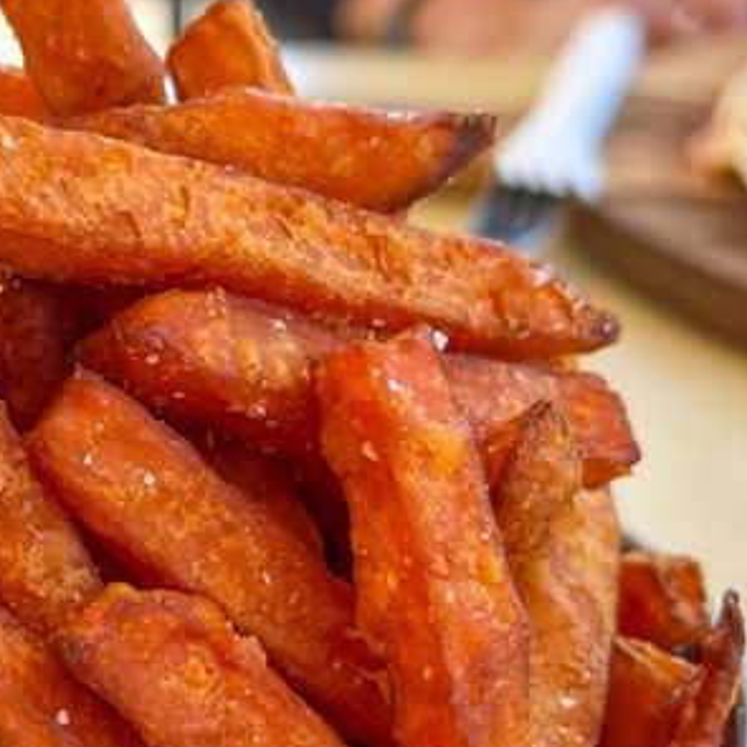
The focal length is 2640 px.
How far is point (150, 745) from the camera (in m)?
0.437
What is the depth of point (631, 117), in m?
0.809
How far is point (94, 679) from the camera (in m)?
0.432
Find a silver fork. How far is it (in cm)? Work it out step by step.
Position in the image: (563, 132)
Edges: (505, 241), (626, 11)
Size in pixels = √((626 − 505)² + (241 − 11)²) = 260 px
True size ≈ 7.5 cm
Depth = focal length × true size ÷ size in pixels = 2640 × 7.5 ÷ 260 = 76.2 cm
